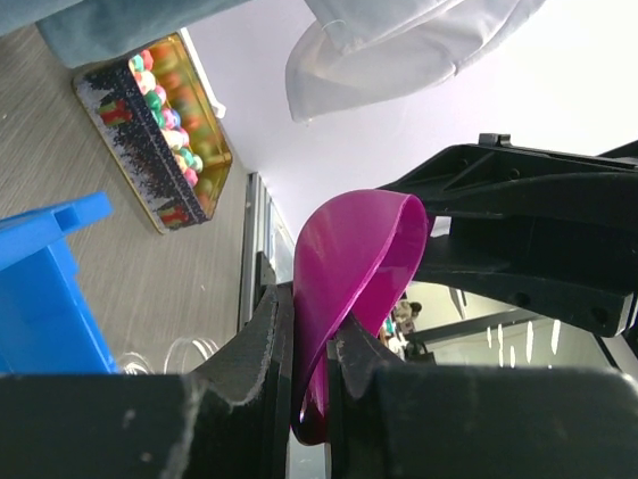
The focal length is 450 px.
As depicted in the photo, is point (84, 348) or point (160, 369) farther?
point (160, 369)

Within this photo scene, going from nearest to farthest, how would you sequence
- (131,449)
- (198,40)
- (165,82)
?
(131,449) < (165,82) < (198,40)

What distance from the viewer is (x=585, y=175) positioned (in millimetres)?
189

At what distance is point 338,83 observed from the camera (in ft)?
1.20

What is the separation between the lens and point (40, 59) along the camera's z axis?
1.141 ft

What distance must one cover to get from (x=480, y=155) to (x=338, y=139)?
2.151ft

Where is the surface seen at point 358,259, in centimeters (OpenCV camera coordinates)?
(1.1, 0.6, 12.1)

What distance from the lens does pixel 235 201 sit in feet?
2.42

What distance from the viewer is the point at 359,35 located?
0.34 meters

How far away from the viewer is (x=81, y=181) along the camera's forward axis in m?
0.36

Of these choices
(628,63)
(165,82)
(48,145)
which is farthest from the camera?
(628,63)

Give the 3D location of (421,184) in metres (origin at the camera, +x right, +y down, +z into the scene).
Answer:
(0.052, -0.028, 0.226)

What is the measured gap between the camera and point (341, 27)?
337 mm

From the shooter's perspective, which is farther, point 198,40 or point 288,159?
point 288,159

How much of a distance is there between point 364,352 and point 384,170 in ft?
2.84

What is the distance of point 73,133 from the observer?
365 mm

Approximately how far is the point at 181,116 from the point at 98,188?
21.8cm

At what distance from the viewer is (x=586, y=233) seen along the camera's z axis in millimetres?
204

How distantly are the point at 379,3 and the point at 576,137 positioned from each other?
2.352 ft

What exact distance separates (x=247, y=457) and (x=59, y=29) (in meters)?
0.31

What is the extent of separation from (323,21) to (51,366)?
299mm

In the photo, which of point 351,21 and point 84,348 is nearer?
point 84,348

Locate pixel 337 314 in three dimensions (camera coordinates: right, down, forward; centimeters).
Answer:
(0.4, 1.8, 10.8)
